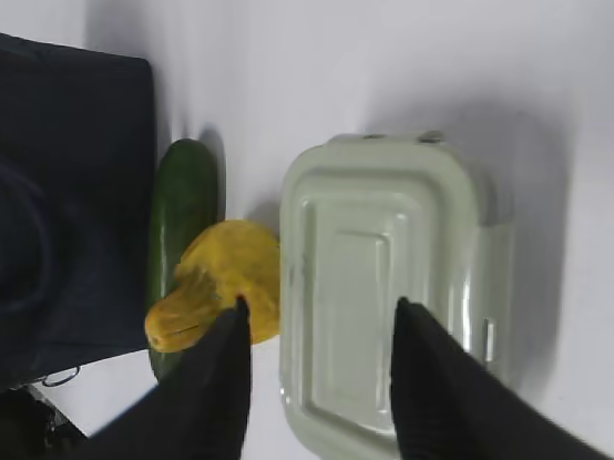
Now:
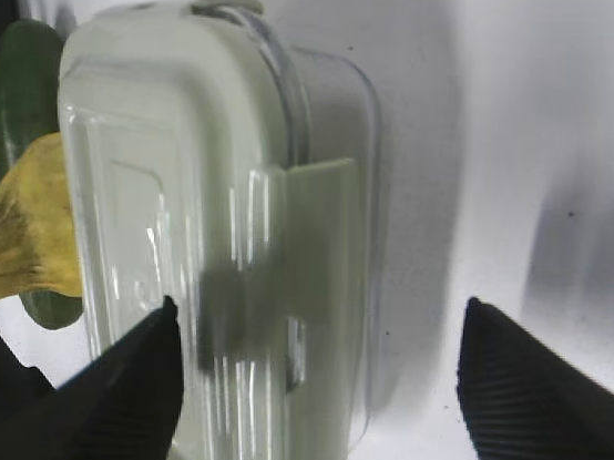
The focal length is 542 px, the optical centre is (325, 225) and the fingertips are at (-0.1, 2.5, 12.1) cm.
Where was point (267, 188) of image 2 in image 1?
[479, 239]
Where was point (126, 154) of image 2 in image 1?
[356, 225]
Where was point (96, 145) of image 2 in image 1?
[324, 221]
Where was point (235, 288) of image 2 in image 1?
[454, 301]
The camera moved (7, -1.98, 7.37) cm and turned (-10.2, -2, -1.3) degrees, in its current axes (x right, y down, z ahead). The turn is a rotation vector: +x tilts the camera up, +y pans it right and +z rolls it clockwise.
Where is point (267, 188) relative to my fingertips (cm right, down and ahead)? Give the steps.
Match in image 1: (479, 239)
Lens distortion: small
Corrected for the turn = (479, 239) rotated by (10.2, 2, 1.3) degrees = (502, 145)
Parallax in x = 502 - 267 = 235 px
Pixels from centre = 502 - 325 = 177 px
Depth = (focal length * move right - pixels from centre * move ahead) / parallax = (542 * 7 - 177 * 7.37) / 235 = (3794 - 1304.49) / 235 = 2489.51 / 235 = 10.6 cm
Right of the camera = (x - centre x) * depth / focal length = (267 - 325) * 10.6 / 542 = -1.1 cm
Down from the camera = (y - centre y) * depth / focal length = (188 - 225) * 10.6 / 542 = -0.7 cm
From the fingertips = (right, down, depth) - fingertips = (-1.1, -0.7, 10.6) - (-0.1, 2.5, 12.1) = (-1.0, -3.2, -1.5) cm
Between the fingers? no
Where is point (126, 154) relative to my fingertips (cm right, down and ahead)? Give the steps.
Match in image 1: (356, 225)
Lens distortion: small
Corrected for the turn = (356, 225) rotated by (10.2, 2, 1.3) degrees = (377, 128)
Parallax in x = 377 - 126 = 251 px
Pixels from centre = 377 - 325 = 52 px
Depth = (focal length * move right - pixels from centre * move ahead) / parallax = (542 * 7 - 52 * 7.37) / 251 = (3794 - 383.24) / 251 = 3410.76 / 251 = 13.6 cm
Right of the camera = (x - centre x) * depth / focal length = (126 - 325) * 13.6 / 542 = -5.0 cm
Down from the camera = (y - centre y) * depth / focal length = (154 - 225) * 13.6 / 542 = -1.8 cm
From the fingertips = (right, down, depth) - fingertips = (-5.0, -1.8, 13.6) - (-0.1, 2.5, 12.1) = (-4.9, -4.3, 1.5) cm
Between the fingers? no
